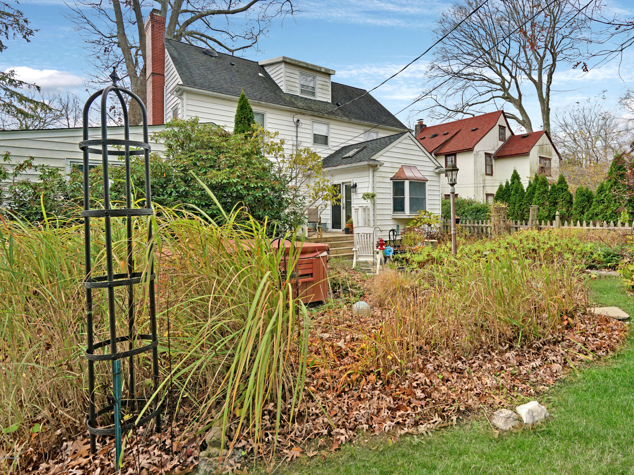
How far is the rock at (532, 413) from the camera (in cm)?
251.0
